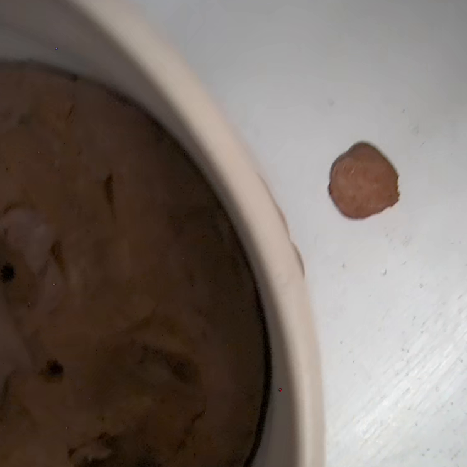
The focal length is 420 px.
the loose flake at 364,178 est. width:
1.6 in.
